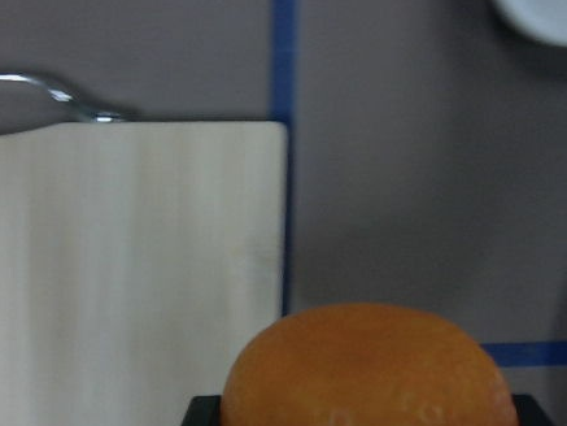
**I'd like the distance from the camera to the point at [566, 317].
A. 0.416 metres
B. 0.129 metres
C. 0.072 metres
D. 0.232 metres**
D.

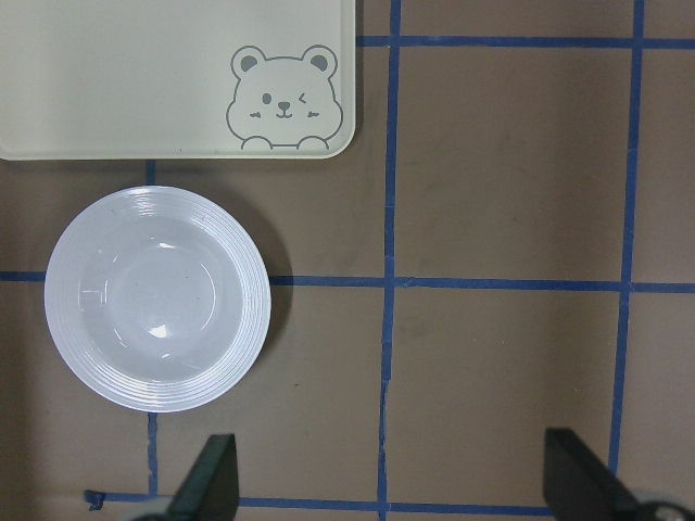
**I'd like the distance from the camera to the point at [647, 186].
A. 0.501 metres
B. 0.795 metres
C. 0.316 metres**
A.

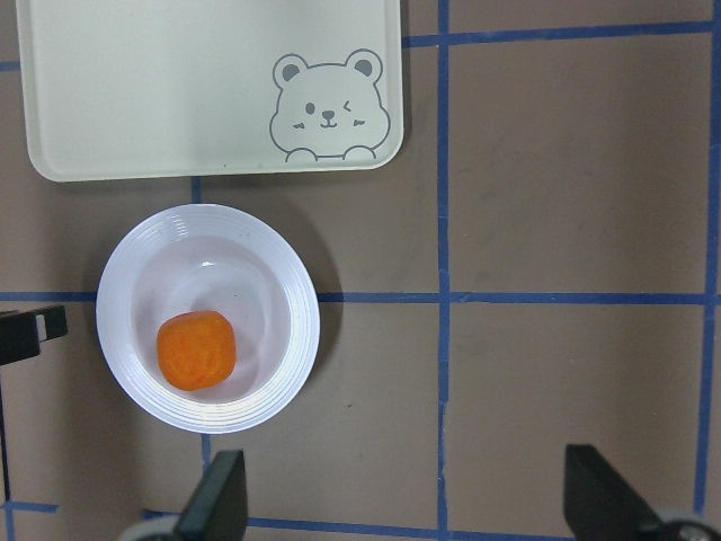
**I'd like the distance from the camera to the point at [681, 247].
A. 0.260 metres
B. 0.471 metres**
B.

